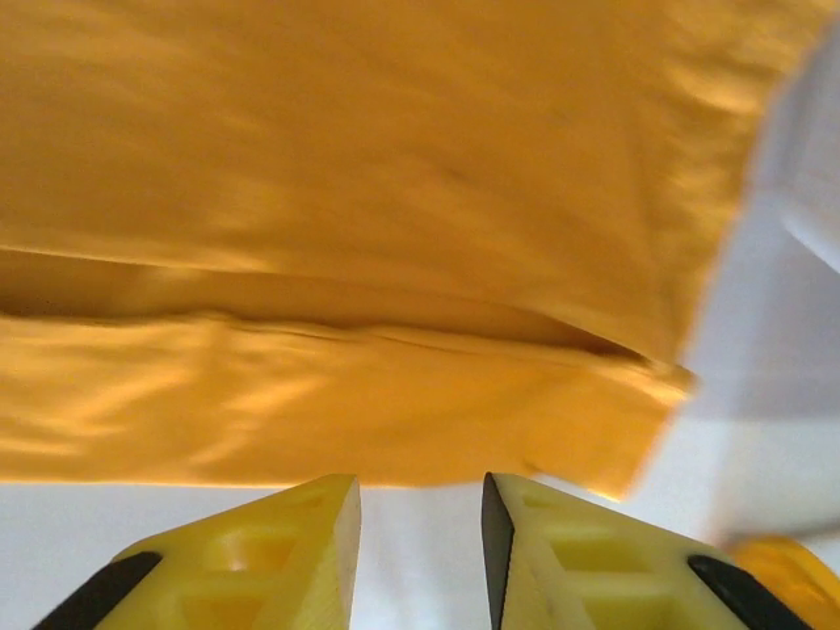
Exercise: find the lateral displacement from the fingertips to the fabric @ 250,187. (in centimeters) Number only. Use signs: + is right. -5.8
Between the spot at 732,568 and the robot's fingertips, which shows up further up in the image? the robot's fingertips
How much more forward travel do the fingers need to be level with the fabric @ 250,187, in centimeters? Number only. 10.1
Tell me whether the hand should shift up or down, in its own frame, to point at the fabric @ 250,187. up
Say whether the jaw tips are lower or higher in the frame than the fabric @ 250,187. lower
